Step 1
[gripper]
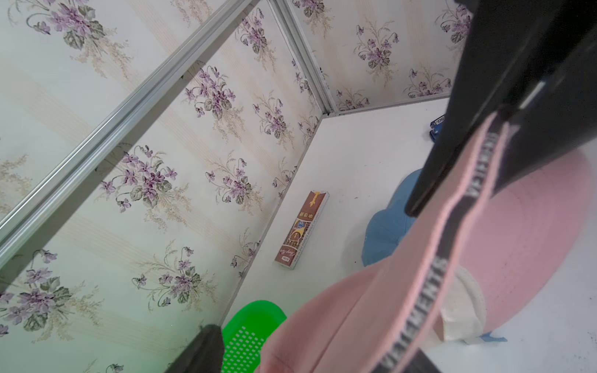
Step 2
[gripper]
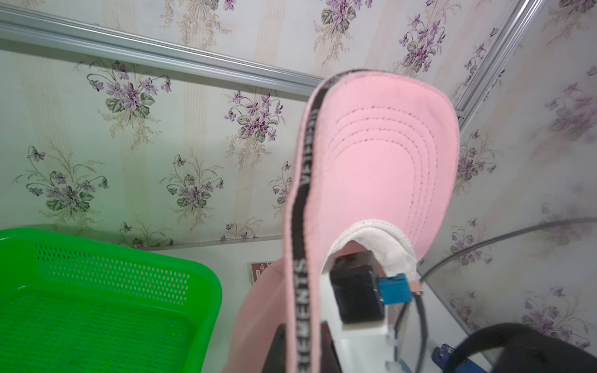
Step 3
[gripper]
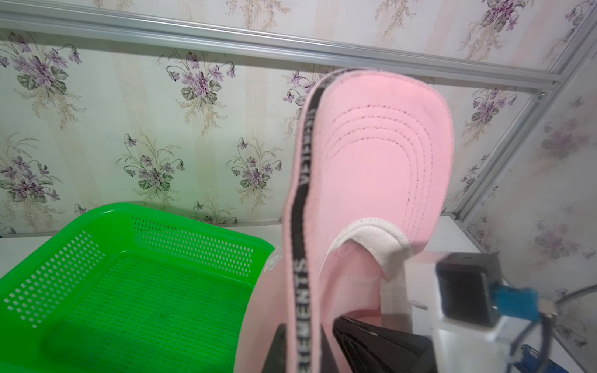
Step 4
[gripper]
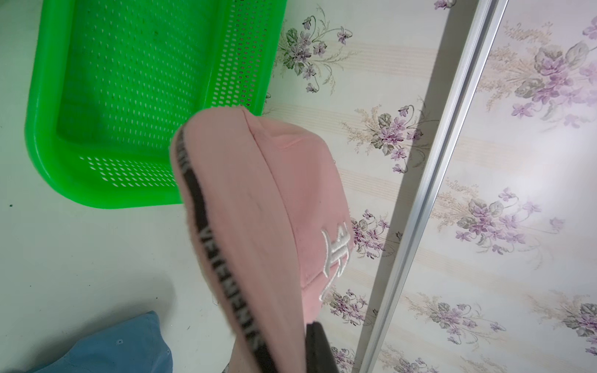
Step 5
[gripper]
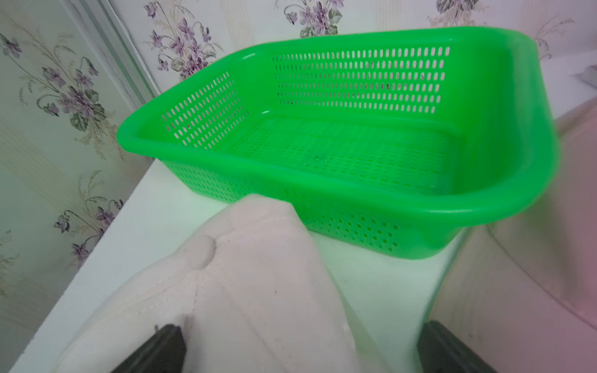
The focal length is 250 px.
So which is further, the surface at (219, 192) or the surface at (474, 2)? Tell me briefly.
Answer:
The surface at (474, 2).
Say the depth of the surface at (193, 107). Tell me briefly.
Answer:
Approximately 0.335 m.
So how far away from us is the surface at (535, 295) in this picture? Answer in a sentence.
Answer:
The camera is 0.139 m from the surface at (535, 295).
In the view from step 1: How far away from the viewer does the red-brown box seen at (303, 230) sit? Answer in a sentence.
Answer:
It's roughly 0.567 m from the lens.
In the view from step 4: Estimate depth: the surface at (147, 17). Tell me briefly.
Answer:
Maybe 0.316 m.
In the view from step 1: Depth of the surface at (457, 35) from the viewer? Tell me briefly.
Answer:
About 0.602 m from the camera.
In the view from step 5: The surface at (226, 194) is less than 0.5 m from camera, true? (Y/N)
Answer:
Y
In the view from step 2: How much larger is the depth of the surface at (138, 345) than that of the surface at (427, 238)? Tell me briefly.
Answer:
Estimated 0.219 m.
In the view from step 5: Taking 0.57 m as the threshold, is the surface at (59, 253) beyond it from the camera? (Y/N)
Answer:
N
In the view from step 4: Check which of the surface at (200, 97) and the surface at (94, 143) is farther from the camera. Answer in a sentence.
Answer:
That's the surface at (200, 97).
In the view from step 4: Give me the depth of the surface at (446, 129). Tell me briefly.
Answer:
Roughly 0.353 m from the viewpoint.
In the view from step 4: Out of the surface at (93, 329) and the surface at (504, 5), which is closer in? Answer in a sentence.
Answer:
That would be the surface at (504, 5).
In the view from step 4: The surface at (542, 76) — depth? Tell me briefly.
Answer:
Close to 0.321 m.
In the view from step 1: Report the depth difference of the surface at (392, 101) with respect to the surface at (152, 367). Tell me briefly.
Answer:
Something like 0.326 m.
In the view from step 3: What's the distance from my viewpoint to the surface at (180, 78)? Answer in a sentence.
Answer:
It's roughly 0.445 m from the lens.
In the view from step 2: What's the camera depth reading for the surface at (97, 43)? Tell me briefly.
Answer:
Roughly 0.333 m.
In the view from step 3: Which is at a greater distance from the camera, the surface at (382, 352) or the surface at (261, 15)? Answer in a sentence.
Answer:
I'd go with the surface at (261, 15).
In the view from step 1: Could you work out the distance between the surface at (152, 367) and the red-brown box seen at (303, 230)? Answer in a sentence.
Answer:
It comes to 0.383 m.
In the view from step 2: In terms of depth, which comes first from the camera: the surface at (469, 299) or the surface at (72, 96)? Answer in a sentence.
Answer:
That's the surface at (72, 96).
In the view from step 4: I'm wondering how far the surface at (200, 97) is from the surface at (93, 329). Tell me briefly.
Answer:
About 0.363 m.
